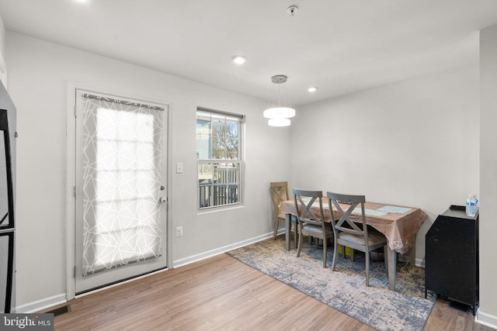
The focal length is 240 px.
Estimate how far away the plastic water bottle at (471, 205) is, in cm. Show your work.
Endpoints: (471, 194), (471, 217)
True size ≈ 22.5 cm
Size in the image = 217 − 194 = 23 px
Depth = focal length × true size / size in the image = 240 × 22.5 / 23 = 234.8 cm
